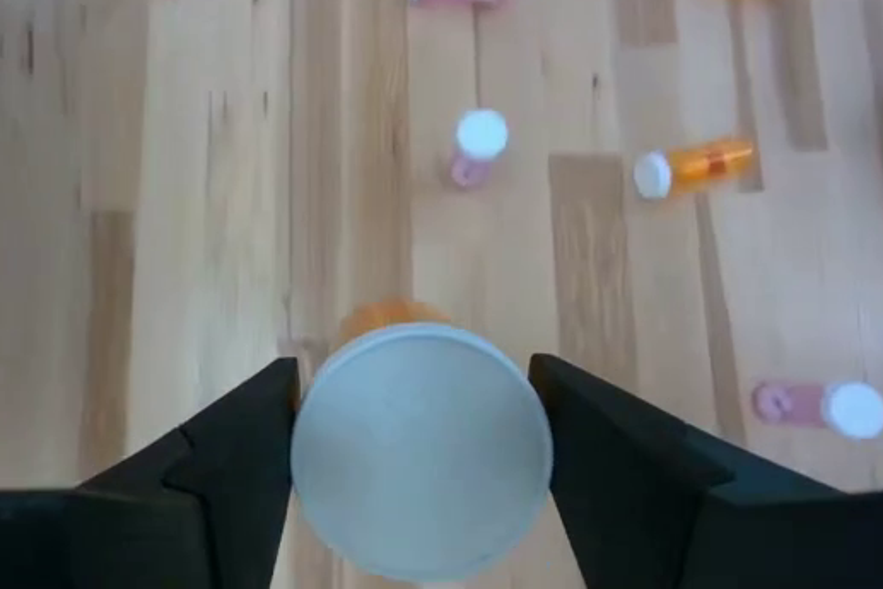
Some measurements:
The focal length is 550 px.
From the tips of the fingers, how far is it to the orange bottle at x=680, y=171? 0.305m.
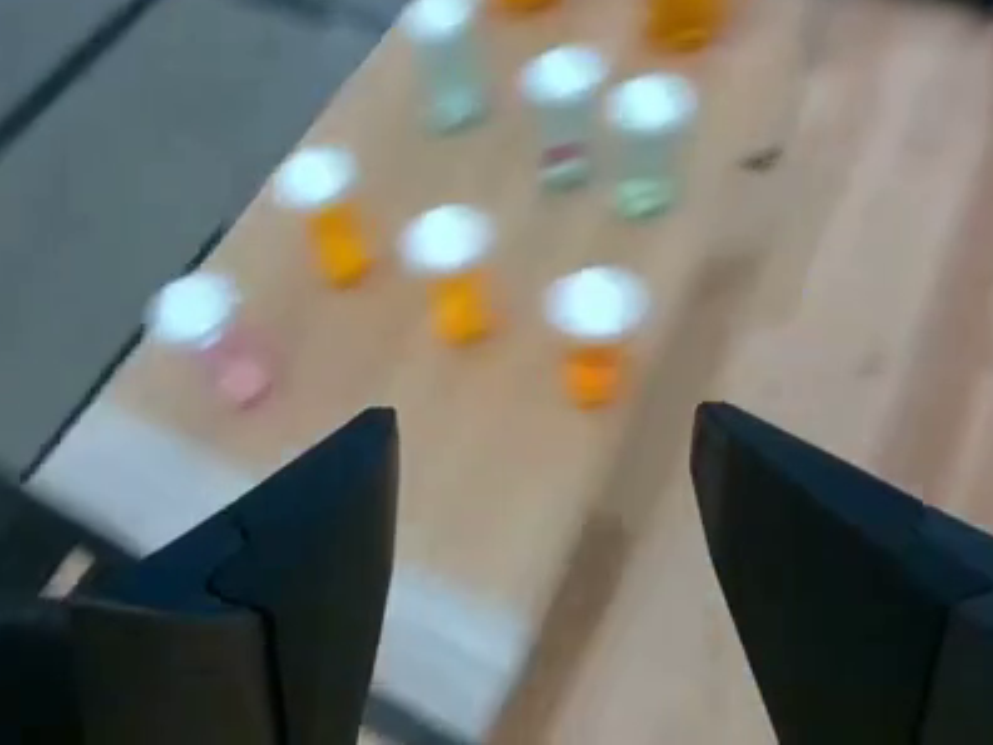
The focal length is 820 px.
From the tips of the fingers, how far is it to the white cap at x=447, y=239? 0.180m.
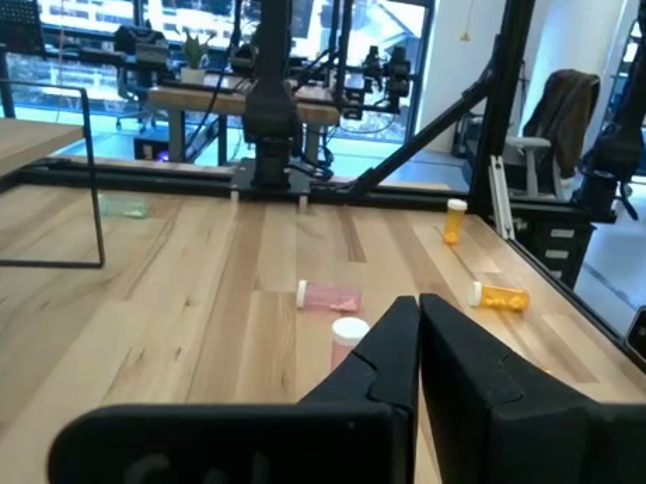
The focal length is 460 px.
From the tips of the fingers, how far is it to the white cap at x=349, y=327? 0.219m.
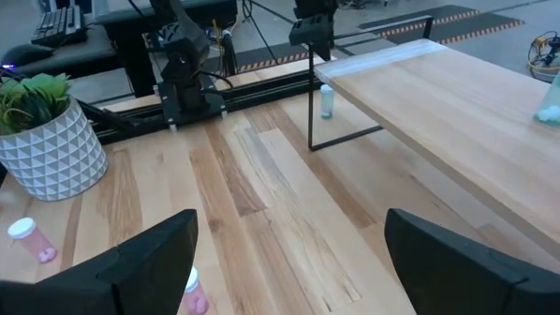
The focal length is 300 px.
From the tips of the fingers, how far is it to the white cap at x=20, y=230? 0.387m.
